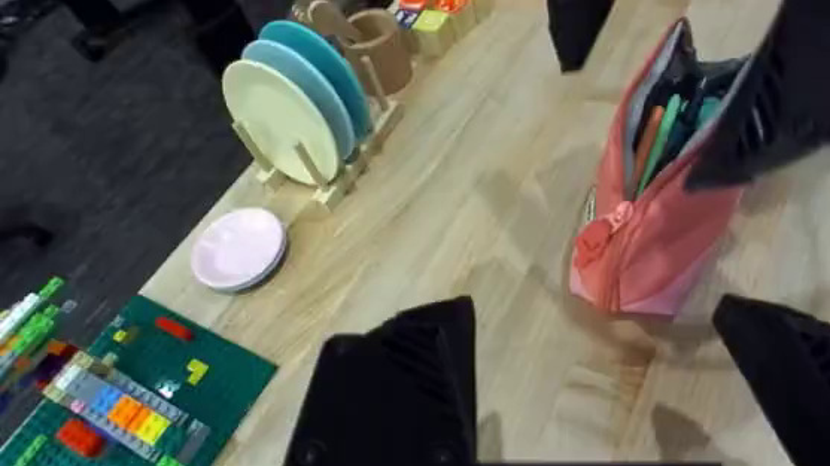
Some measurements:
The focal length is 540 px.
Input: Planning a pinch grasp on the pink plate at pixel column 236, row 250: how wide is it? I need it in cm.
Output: 8.0 centimeters
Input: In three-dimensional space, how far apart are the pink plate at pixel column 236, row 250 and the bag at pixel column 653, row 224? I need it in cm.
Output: 33.6 centimeters
